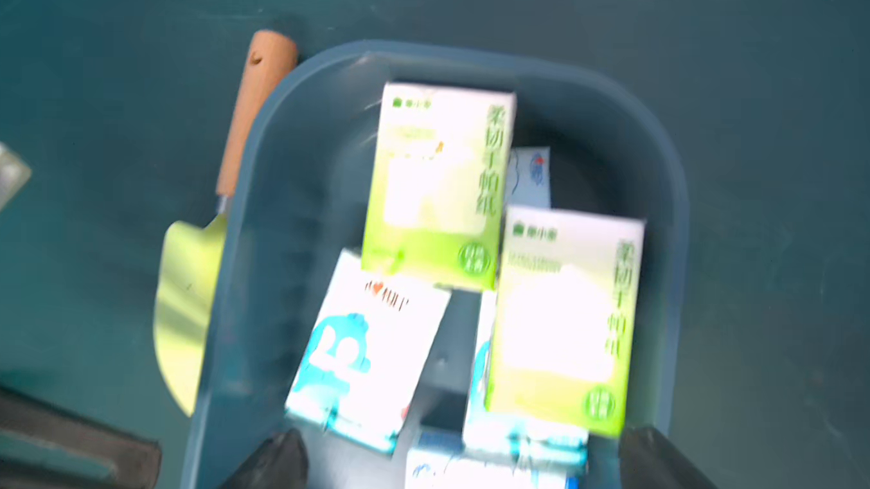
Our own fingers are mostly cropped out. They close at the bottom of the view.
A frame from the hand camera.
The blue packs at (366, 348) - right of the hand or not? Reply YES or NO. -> NO
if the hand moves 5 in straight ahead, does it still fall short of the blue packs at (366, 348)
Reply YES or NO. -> NO
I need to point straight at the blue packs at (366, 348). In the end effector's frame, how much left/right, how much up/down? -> left: 1.7 in, down: 1.6 in
